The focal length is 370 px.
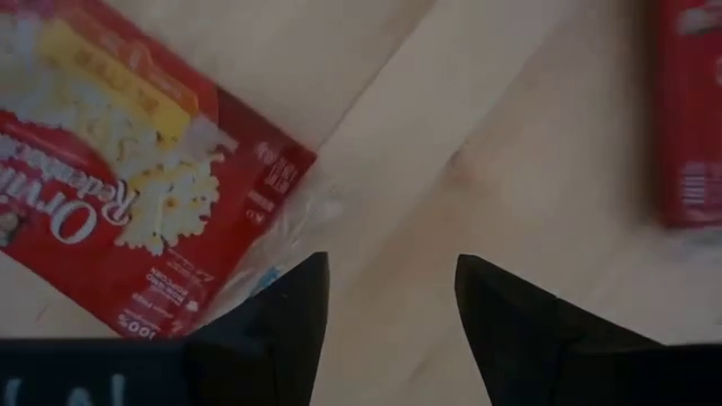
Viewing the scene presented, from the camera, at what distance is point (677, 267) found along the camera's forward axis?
0.587 ft

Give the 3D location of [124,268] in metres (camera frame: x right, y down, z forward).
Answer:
(-0.093, 0.024, 0.141)

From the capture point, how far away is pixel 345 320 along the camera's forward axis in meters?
0.168

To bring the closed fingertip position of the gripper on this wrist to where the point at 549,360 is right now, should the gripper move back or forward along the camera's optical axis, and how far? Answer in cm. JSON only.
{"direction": "back", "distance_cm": 4.9}

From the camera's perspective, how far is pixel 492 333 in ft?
0.264

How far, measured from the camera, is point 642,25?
0.167 metres

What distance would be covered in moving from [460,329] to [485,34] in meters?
0.137

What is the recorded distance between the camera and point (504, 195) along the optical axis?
0.170 m

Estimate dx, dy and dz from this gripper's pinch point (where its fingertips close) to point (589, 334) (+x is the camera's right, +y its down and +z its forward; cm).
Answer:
(2.7, 0.2, -5.0)

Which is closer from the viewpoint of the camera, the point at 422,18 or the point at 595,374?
the point at 595,374

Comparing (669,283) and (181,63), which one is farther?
(669,283)

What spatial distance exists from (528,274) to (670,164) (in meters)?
0.078

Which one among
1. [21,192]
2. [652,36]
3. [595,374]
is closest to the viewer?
[595,374]

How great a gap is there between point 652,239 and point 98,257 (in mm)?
247

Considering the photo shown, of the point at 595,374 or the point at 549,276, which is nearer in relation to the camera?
the point at 595,374

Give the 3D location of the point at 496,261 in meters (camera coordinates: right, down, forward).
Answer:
(0.063, 0.026, 0.172)

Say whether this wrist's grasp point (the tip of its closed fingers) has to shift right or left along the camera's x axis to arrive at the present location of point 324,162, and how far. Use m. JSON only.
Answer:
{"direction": "left", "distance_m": 0.028}

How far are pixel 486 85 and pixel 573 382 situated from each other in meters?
0.140

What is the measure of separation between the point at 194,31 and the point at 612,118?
19.3 centimetres

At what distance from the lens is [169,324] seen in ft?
0.478

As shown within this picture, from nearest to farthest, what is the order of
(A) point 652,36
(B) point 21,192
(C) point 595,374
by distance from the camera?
(C) point 595,374
(B) point 21,192
(A) point 652,36

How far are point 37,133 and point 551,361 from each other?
0.182m

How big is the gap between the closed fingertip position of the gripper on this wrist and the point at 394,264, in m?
0.059

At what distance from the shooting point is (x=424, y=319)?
0.561 feet

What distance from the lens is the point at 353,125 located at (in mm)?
162

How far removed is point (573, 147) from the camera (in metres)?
0.171

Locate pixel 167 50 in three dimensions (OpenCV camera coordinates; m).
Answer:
(-0.078, -0.062, 0.144)
